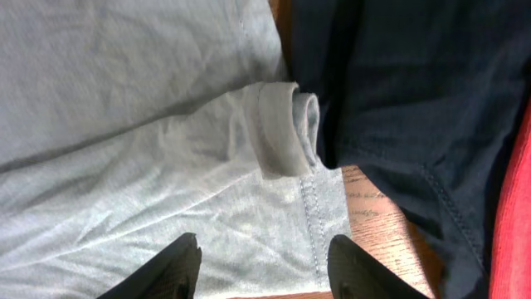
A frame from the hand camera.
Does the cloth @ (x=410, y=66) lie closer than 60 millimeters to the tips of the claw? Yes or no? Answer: no
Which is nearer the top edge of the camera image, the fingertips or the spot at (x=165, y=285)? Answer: the fingertips
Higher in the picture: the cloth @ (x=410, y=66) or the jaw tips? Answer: the cloth @ (x=410, y=66)
